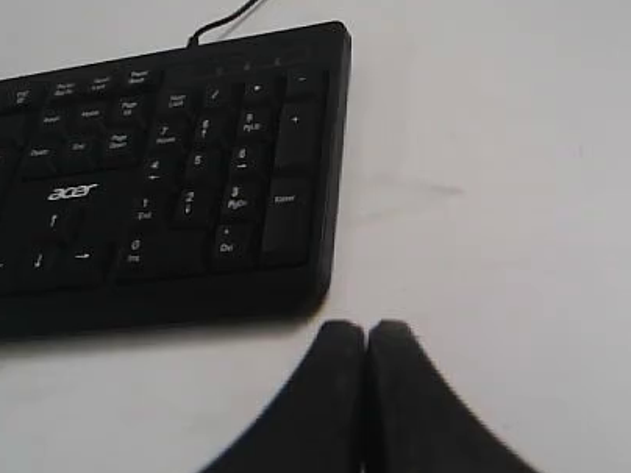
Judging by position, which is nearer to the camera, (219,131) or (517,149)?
(517,149)

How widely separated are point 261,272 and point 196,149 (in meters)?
0.07

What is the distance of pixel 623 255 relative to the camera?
9.83 inches

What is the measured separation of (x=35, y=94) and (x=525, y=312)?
0.819 feet

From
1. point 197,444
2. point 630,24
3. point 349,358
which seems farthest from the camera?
point 630,24

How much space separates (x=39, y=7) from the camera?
463 mm

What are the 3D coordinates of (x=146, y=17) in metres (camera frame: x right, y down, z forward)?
(-0.092, -0.120, 0.422)

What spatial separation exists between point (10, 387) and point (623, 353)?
8.55 inches

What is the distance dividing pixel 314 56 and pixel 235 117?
4.4 centimetres

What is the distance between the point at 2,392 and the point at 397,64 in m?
0.21

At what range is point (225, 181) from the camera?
0.974 feet

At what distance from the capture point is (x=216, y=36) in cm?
39.2

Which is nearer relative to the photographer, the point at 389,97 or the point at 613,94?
the point at 613,94

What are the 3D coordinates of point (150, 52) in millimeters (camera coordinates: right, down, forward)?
(-85, -96, 401)

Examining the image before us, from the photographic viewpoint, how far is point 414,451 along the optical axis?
0.08 m

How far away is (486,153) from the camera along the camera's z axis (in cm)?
29.3

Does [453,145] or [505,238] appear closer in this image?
[505,238]

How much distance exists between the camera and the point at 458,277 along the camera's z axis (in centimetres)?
26.4

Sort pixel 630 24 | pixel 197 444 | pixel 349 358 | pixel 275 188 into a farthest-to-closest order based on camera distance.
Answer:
pixel 630 24 > pixel 275 188 > pixel 197 444 > pixel 349 358

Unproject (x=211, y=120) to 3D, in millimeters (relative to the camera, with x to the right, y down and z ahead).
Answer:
(-43, -48, 319)

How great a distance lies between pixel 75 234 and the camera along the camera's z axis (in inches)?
12.06

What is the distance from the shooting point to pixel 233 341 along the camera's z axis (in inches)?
10.93

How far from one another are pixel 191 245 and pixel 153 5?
0.653ft
